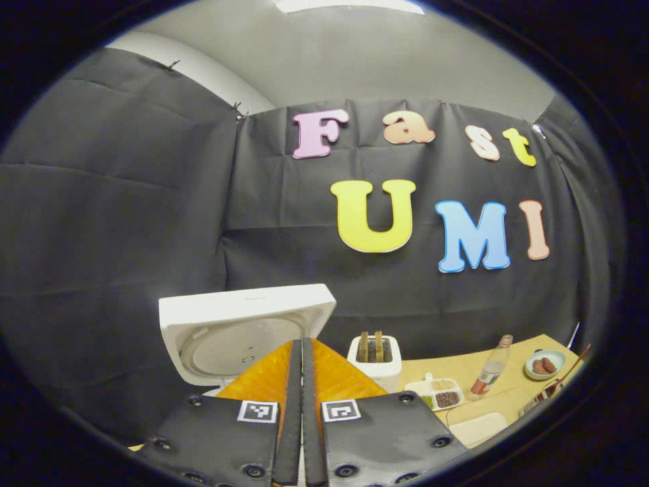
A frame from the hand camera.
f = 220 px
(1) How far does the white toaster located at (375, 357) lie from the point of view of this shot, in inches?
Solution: 16.4in.
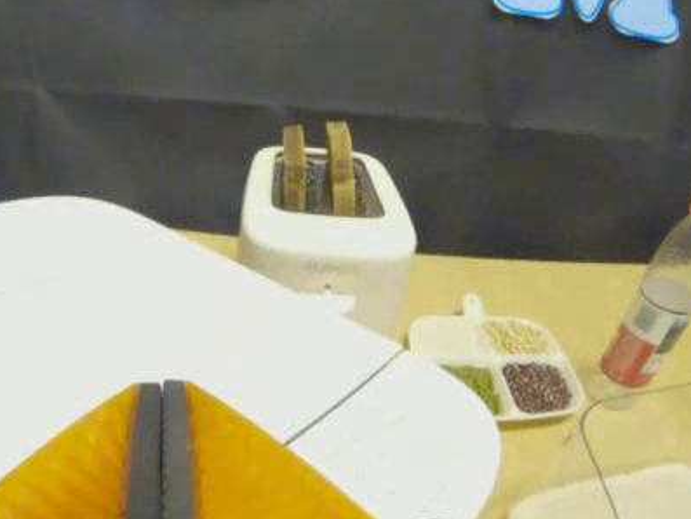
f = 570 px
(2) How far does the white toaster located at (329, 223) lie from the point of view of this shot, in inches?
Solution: 14.5in.
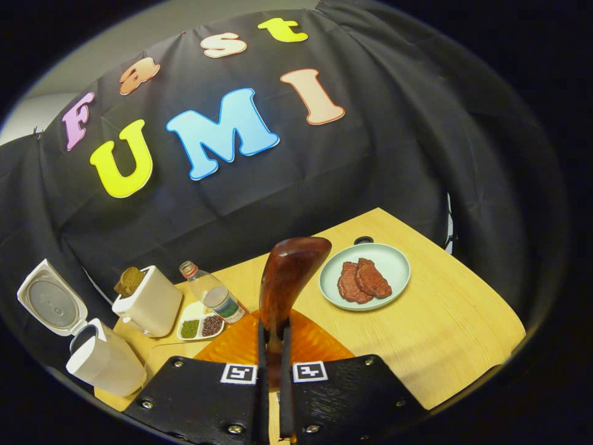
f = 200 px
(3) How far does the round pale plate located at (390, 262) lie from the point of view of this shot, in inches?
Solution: 15.8in.
